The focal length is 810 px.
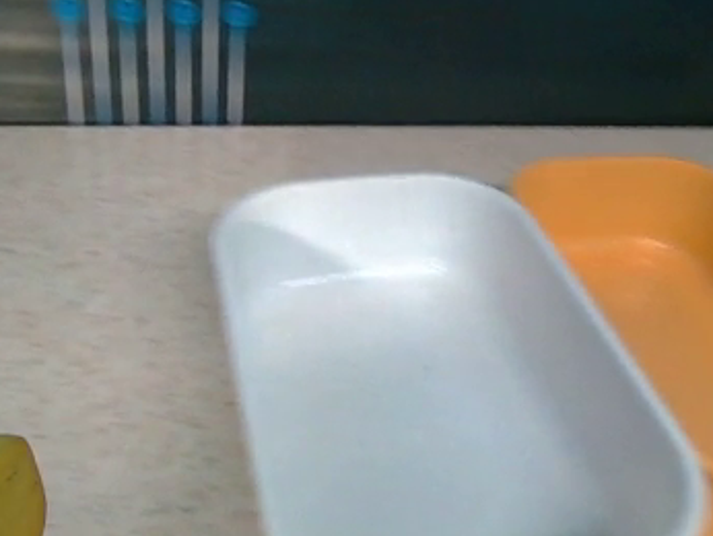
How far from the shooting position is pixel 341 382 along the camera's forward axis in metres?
0.405

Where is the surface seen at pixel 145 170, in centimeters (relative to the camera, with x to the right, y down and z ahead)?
(-13.8, -6.5, 53.8)

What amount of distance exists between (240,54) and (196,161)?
0.085m

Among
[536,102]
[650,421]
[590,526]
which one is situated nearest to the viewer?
[650,421]

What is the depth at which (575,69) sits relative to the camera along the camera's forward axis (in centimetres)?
63.1

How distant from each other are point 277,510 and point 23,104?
39.9 centimetres

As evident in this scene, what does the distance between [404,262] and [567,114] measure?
0.903ft

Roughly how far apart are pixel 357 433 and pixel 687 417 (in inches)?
6.77

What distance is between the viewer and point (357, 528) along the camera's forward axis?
1.127 ft

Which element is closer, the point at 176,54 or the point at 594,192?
the point at 594,192

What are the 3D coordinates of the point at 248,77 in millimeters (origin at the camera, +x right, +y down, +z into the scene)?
(-78, -139, 581)

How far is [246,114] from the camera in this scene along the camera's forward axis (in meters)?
0.600

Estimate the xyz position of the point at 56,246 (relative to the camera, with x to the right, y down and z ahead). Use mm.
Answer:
(-169, -13, 469)

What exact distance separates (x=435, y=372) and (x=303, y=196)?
0.114 m

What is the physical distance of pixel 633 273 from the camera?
1.639 feet

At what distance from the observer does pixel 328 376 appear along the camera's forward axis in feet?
1.333

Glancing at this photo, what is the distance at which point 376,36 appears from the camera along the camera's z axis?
58.1 centimetres

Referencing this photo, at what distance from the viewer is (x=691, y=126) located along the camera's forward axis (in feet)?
2.259

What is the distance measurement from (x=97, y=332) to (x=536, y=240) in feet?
0.744

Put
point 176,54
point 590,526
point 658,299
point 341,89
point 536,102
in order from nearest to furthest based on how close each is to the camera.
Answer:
1. point 590,526
2. point 658,299
3. point 176,54
4. point 341,89
5. point 536,102

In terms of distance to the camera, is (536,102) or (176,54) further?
(536,102)

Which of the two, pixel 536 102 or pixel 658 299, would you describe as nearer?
pixel 658 299

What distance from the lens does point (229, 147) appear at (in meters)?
0.570
